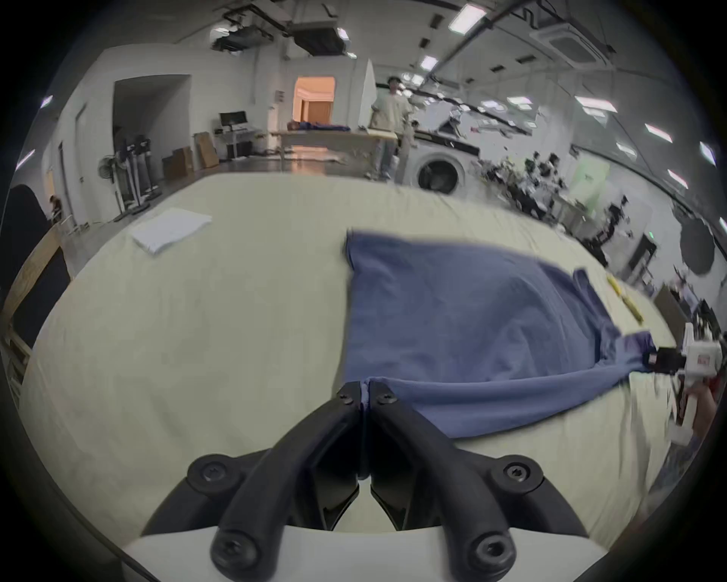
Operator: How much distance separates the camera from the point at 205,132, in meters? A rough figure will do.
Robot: Its depth is about 2.90 meters.
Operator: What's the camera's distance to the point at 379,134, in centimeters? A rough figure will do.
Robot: About 122 centimeters from the camera.
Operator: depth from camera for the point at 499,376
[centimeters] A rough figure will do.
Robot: The depth is 17 centimeters.
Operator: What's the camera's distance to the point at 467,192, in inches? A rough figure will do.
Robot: The camera is 62 inches from the point at 467,192.
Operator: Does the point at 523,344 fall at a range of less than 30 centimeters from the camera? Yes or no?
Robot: Yes.
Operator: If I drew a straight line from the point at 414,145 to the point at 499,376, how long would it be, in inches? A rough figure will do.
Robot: roughly 67 inches
